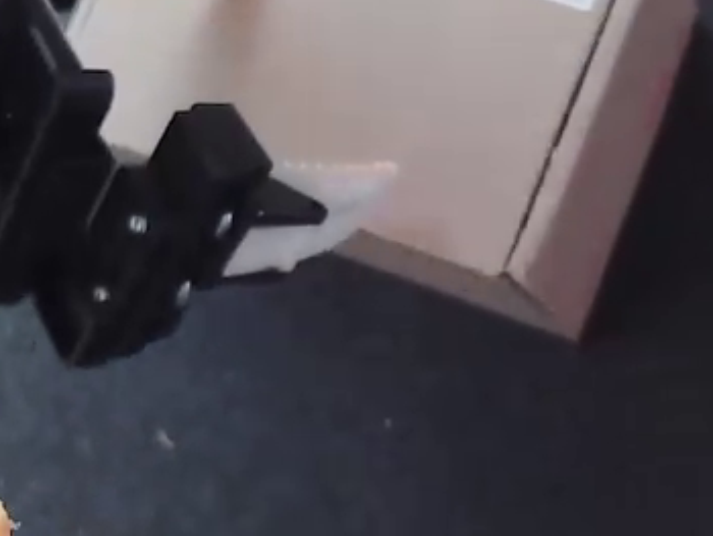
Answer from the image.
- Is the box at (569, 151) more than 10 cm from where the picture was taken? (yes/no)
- Yes
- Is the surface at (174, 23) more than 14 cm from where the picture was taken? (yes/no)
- Yes
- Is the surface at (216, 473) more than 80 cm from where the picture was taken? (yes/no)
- No
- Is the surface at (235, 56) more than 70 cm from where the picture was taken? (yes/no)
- No
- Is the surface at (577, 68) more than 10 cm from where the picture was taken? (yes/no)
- Yes
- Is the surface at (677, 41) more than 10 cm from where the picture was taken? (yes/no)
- Yes
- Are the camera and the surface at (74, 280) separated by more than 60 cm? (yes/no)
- No
